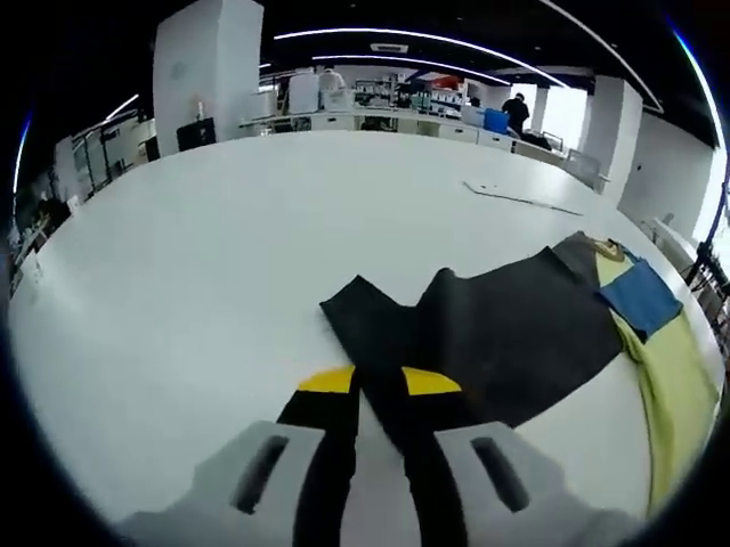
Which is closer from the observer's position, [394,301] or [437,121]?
[394,301]

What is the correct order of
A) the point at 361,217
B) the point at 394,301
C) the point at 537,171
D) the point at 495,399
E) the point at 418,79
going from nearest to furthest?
the point at 495,399
the point at 394,301
the point at 361,217
the point at 537,171
the point at 418,79

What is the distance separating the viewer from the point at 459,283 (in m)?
0.17

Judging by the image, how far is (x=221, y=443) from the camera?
8.0 cm

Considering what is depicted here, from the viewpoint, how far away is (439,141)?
0.74 meters

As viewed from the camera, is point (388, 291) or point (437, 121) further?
point (437, 121)

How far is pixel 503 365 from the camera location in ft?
0.40

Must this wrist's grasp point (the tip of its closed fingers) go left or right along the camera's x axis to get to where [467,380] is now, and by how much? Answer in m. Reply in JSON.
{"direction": "right", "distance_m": 0.053}

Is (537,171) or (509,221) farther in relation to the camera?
(537,171)

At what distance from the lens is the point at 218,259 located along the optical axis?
0.634 ft

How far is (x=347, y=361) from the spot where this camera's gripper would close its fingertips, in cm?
1.5

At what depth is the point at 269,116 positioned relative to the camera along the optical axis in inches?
70.18

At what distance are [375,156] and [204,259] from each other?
0.41 metres

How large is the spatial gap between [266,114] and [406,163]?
208.7 cm

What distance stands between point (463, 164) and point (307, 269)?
0.48m

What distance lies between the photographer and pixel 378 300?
6.33 inches

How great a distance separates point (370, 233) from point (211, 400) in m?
0.20

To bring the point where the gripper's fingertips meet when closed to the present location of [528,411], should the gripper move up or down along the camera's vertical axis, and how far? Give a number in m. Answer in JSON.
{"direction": "down", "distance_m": 0.033}

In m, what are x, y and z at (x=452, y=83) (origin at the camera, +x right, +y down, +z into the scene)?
(2.152, -5.173, 5.037)

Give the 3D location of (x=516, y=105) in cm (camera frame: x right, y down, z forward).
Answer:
(276.1, -319.6, 331.3)

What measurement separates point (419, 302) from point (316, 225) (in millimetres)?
141

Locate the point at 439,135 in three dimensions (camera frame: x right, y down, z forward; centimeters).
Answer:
(60.3, -125.0, 196.2)

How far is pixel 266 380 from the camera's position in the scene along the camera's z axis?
4.52 inches

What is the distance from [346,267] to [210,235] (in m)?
0.17

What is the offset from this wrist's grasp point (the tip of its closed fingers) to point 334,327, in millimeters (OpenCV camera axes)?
(-22, -14, 18)

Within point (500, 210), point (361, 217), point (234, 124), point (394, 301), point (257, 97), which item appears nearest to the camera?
point (394, 301)

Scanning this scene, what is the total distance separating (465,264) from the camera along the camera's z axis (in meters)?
0.21
